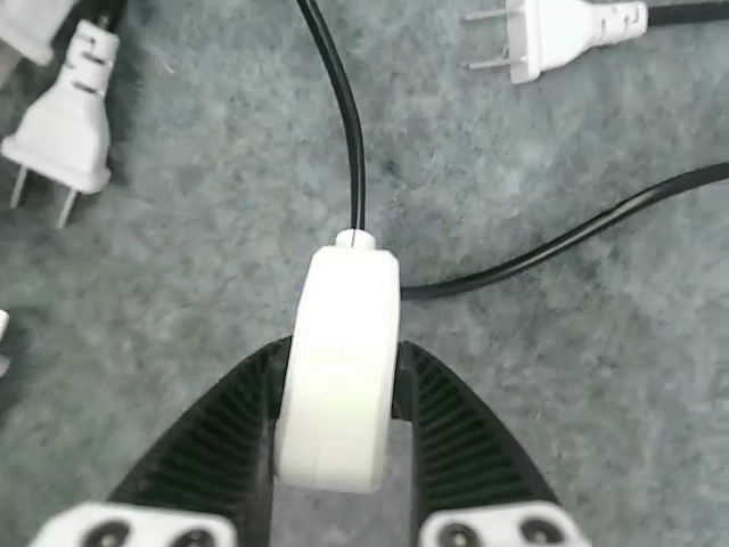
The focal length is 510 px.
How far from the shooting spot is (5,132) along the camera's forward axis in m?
0.14

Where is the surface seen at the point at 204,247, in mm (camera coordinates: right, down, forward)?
(-50, -8, 151)

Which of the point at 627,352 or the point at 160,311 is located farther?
the point at 627,352

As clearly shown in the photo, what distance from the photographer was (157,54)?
138 mm

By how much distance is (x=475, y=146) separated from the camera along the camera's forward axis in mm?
157

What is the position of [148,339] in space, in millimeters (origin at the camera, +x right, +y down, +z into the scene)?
(-68, 19, 155)

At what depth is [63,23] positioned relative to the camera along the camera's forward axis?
127mm

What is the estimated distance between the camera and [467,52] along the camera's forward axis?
5.91 inches

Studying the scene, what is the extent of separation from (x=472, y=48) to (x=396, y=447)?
130 mm

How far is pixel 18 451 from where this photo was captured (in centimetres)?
15.7

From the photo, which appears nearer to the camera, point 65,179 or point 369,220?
point 65,179

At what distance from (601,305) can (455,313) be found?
0.171 feet

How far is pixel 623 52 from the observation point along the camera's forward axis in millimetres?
158

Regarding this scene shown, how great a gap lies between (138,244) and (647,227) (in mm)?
161

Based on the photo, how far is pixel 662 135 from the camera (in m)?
0.17

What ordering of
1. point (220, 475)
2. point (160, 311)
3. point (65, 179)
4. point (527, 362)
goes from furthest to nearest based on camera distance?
point (527, 362) → point (160, 311) → point (65, 179) → point (220, 475)

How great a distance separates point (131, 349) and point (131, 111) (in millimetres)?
69

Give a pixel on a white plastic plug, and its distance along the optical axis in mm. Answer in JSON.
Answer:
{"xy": [340, 382], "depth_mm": 114}
